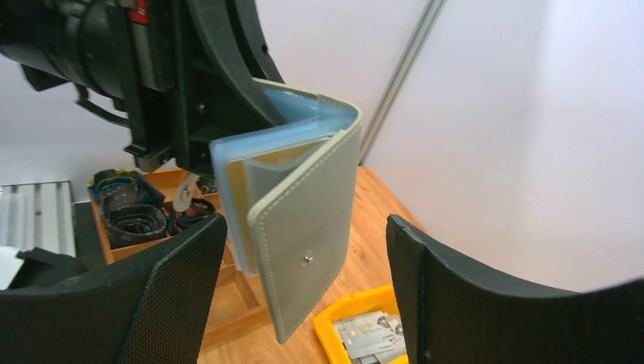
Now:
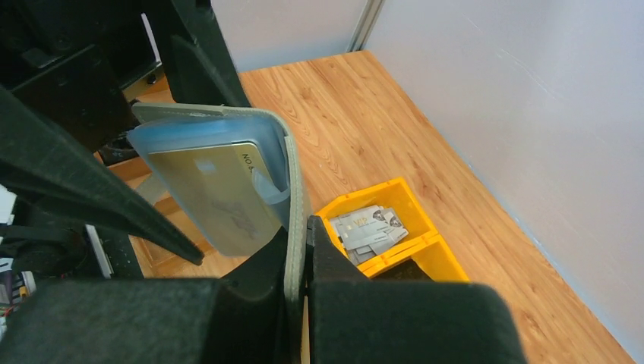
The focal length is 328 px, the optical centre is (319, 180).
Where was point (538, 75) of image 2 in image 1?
[525, 189]
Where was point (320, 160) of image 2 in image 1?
hidden
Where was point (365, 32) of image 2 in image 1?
[366, 148]
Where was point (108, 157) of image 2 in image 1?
[116, 240]
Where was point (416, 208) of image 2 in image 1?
hidden
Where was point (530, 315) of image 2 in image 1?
out of view
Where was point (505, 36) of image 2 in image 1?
[490, 156]
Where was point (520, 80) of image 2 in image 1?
[509, 193]
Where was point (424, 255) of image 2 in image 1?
out of view
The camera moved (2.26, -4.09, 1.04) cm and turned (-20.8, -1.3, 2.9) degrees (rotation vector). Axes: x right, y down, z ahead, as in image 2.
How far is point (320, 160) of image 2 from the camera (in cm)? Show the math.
In image 1: hidden, so can't triangulate
Depth by eye ≈ 66.6 cm
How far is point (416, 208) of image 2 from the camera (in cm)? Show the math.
In image 1: hidden, so can't triangulate
Depth by eye ≈ 57.3 cm
